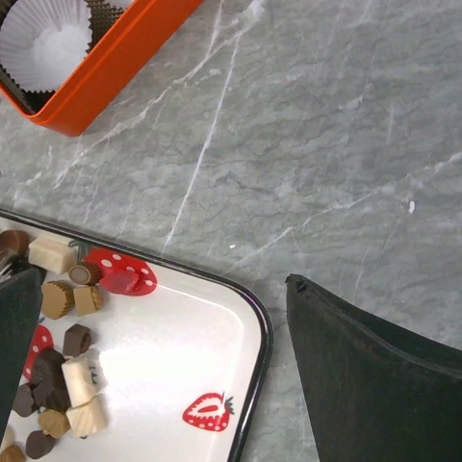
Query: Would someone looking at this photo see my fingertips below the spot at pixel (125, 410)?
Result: No
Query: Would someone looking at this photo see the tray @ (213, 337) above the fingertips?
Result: No
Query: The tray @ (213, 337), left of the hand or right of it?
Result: Right
